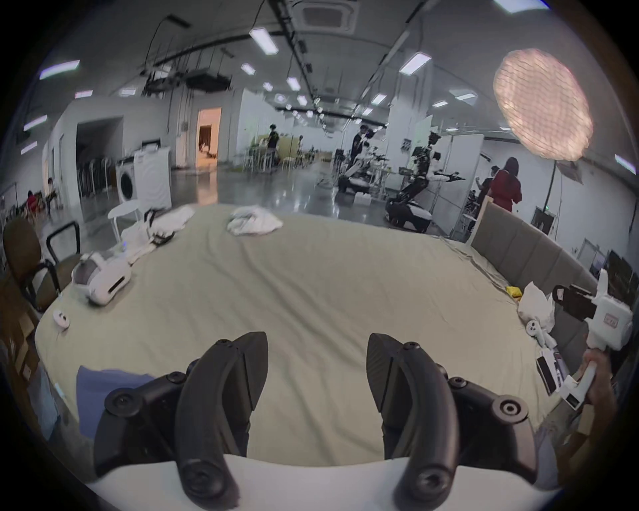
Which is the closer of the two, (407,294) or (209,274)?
(209,274)

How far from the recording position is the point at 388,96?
4.655 metres

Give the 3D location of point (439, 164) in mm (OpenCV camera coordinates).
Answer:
(2280, -1757, 2871)

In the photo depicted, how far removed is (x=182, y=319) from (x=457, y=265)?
1085 millimetres

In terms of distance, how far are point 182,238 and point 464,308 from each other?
107.8 centimetres

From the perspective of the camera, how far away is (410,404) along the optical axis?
0.051 metres

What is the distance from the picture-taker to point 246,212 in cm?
76.0

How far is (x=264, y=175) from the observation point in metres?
4.712

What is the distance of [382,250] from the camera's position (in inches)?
30.63

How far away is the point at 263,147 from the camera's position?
17.246 ft

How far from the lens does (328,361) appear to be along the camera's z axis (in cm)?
32.6

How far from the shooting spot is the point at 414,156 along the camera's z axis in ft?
7.800

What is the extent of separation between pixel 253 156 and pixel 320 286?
20.216ft

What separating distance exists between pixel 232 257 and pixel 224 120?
22.907 ft

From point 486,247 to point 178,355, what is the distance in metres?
1.512

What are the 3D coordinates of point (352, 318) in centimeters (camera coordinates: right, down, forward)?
(7.9, 15.0, 43.2)

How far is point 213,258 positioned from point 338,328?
1.428 ft

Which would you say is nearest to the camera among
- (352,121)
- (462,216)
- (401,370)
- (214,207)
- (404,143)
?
(401,370)

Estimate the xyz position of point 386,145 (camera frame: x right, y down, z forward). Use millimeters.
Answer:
(2003, -3351, 4859)

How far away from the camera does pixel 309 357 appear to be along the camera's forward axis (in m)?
0.328

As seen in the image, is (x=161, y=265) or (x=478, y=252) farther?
(x=478, y=252)

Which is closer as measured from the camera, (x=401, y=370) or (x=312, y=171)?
(x=401, y=370)

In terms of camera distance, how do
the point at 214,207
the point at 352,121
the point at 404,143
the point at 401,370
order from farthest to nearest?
the point at 352,121 → the point at 404,143 → the point at 214,207 → the point at 401,370
